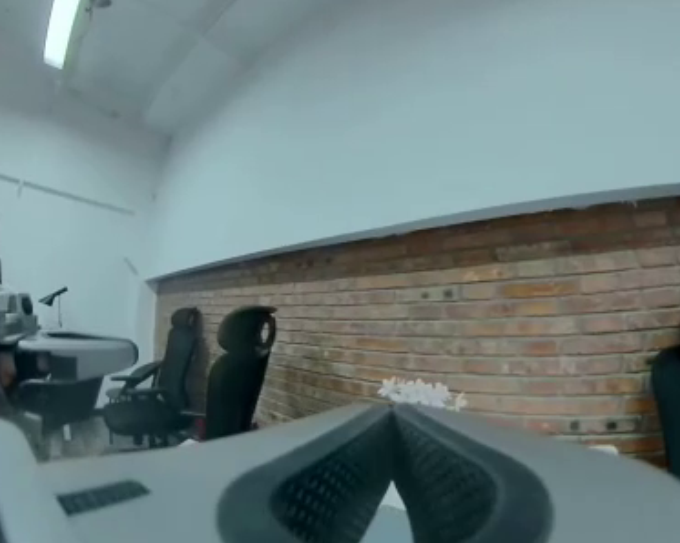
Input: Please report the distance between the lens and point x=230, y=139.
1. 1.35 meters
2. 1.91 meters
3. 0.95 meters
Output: 2
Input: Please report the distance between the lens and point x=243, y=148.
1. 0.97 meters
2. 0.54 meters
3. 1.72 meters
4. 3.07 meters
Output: 3
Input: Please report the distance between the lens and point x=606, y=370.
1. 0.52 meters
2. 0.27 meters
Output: 1
